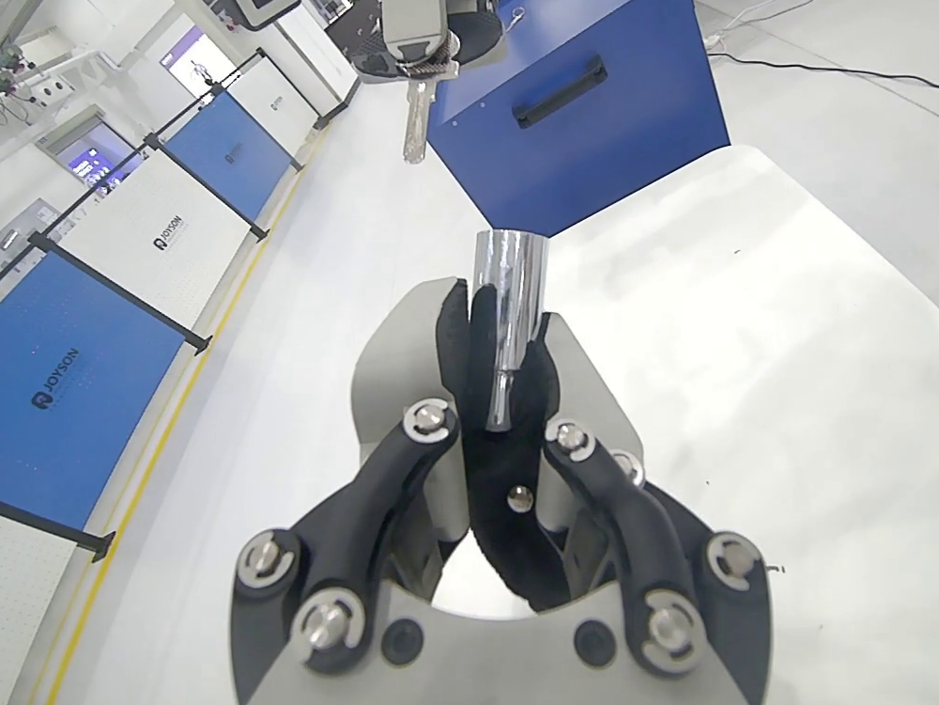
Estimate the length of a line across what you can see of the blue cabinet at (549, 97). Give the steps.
True size ~ 40.3 cm
Edge pixels: (439, 155), (696, 21)
Apparent size = sqrt((696 - 439)**2 + (155 - 21)**2) = 290 px
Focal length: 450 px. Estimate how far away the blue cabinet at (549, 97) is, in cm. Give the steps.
Depth = focal length * true size / apparent size = 450 * 40.3 / 290 = 62.5 cm
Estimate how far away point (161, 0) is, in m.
4.469
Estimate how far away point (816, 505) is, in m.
0.324
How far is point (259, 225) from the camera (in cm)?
435.6
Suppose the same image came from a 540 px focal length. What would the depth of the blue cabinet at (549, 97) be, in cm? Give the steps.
Depth = focal length * true size / apparent size = 540 * 40.3 / 290 = 75.0 cm
